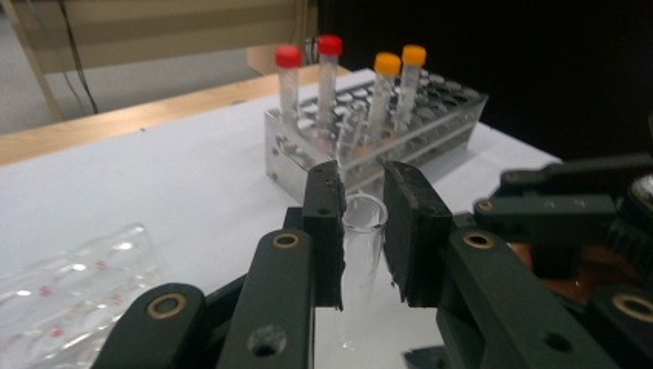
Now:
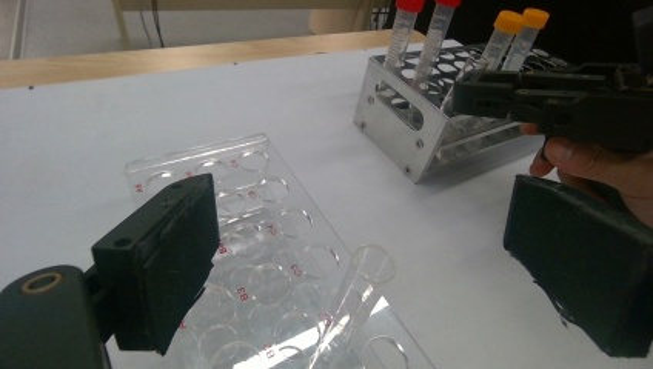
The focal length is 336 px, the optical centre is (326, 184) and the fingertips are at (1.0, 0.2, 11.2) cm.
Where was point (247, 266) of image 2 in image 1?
out of view
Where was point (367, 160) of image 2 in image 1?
[280, 213]
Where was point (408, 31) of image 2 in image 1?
[294, 85]
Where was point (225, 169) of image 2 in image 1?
[92, 273]
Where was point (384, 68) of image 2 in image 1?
[279, 122]
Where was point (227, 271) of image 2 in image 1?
out of view
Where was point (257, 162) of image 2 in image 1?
[131, 256]
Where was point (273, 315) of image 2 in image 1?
out of view
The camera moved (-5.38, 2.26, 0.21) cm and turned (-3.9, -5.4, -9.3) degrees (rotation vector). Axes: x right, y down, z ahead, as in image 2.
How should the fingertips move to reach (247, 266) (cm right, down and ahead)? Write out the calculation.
Match in image 1: out of view, so can't triangulate
Depth by eye ≈ 14.4 cm
Right of the camera = (x − centre x) × depth ÷ focal length = (247 − 326) × 14.4 ÷ 336 = -3.4 cm
Down from the camera = (y − centre y) × depth ÷ focal length = (266 − 184) × 14.4 ÷ 336 = 3.5 cm
From the fingertips = (right, down, depth) − fingertips = (-3.4, 3.5, 14.4) − (1.0, 0.2, 11.2) = (-4.4, 3.3, 3.2) cm
Between the fingers? no
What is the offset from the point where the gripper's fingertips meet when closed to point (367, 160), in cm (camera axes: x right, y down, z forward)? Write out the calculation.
Match in image 1: (280, 213)
Lens distortion: small
Without the rotation = (280, 213) rotated by (3.9, 5.4, 9.3) degrees = (310, 185)
Disparity in x = 310 − 367 = -57 px
Pixels from centre = 310 − 326 = -16 px
Depth = (focal length × move right − pixels from centre × move ahead) ÷ disparity = (336 × (-5.38) − (-16) × 0.21) ÷ (-57) = (-1807.68 − (-3.36)) ÷ (-57) = -1804.32 ÷ (-57) = 31.7 cm
Right of the camera = (x − centre x) × depth ÷ focal length = (367 − 326) × 31.7 ÷ 336 = 3.9 cm
Down from the camera = (y − centre y) × depth ÷ focal length = (160 − 184) × 31.7 ÷ 336 = -2.3 cm
From the fingertips = (right, down, depth) − fingertips = (3.9, -2.3, 31.7) − (1.0, 0.2, 11.2) = (2.9, -2.5, 20.5) cm
Between the fingers? no
